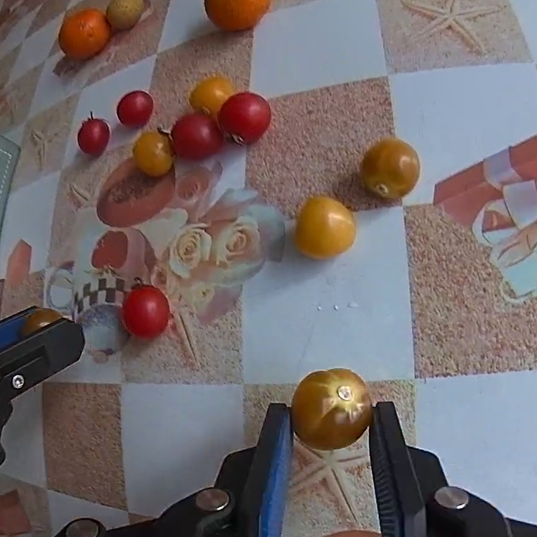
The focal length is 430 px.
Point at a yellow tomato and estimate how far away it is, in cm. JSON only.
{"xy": [332, 408], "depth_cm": 11.0}
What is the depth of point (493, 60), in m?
0.154
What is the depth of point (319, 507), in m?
0.149
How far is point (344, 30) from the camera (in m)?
0.177
